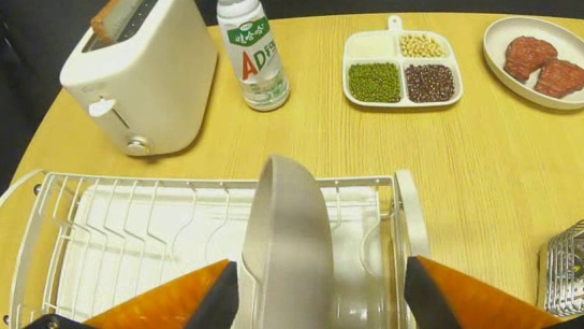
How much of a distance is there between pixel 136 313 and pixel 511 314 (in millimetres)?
121

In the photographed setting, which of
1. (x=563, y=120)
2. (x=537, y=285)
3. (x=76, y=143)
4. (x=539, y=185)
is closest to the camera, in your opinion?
(x=537, y=285)

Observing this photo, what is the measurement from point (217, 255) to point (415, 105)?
0.292 m

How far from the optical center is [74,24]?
583mm

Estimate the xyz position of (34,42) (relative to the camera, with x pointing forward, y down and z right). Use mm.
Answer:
(598, -291, -603)

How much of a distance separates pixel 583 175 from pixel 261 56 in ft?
1.327

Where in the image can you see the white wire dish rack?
(114, 232)

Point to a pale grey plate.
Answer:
(287, 296)

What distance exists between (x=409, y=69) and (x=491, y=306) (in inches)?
15.63

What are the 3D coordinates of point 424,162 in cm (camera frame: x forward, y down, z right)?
(36.5, 0.0, 14.4)

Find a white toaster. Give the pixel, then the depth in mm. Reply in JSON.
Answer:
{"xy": [144, 70], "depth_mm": 318}

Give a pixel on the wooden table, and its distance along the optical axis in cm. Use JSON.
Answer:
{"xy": [490, 179], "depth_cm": 33.6}

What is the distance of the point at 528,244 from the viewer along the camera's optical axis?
0.286m

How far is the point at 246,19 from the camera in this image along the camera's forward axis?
12.65 inches

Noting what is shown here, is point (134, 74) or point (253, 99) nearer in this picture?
point (134, 74)

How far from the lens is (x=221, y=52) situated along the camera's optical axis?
1.743ft

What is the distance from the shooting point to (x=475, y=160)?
1.154ft

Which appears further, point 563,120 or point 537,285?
point 563,120

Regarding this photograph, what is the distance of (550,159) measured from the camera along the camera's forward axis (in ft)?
1.071

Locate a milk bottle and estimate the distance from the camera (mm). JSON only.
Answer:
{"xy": [252, 44], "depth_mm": 346}

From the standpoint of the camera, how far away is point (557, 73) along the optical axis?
0.363 metres

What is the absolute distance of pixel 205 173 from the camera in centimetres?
40.9
